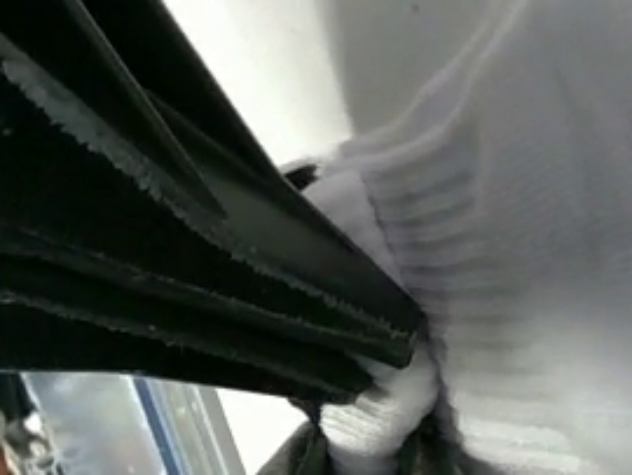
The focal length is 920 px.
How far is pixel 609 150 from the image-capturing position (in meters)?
0.090

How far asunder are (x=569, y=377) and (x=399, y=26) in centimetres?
5.3

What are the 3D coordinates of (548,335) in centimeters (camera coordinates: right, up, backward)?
(2.7, -1.1, -10.5)

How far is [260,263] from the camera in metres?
0.103

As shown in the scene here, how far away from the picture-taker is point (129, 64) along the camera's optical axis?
12.4cm

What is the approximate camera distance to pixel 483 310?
11.4 centimetres

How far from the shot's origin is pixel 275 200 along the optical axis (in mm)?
125

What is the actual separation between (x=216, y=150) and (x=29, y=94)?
4.6cm

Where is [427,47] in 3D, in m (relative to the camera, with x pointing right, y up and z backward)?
(0.015, 0.024, -0.122)

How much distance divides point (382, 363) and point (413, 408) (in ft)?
0.033

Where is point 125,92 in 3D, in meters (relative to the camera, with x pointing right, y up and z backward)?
(-0.020, 0.015, -0.104)

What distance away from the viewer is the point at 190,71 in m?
0.126

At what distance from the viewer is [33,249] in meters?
0.088

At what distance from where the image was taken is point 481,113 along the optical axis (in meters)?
0.106

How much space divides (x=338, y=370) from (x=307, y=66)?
0.056 meters

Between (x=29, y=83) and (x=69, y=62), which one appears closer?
(x=29, y=83)

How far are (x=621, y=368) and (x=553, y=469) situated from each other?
19 millimetres

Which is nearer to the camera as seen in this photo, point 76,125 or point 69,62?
point 76,125

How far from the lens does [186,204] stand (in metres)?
0.095

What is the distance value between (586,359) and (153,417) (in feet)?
0.850
